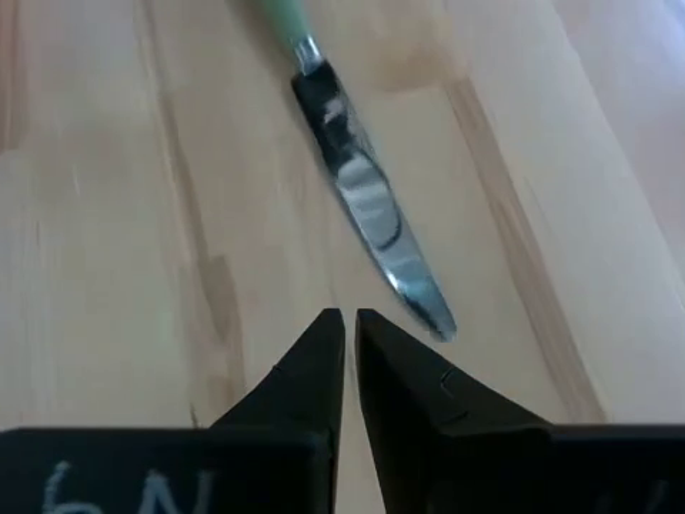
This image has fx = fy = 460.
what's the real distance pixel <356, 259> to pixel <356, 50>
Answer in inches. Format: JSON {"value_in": 3.5}
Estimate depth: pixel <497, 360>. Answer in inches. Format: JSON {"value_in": 6.3}
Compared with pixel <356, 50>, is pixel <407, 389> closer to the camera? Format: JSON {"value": true}
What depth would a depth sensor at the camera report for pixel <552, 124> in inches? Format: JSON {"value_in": 7.2}
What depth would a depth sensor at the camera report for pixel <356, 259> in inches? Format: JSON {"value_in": 6.6}
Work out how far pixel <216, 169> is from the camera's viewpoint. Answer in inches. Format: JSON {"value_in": 6.9}
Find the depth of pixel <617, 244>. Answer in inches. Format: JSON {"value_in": 6.7}
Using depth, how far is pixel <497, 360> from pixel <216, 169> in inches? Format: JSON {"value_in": 4.8}
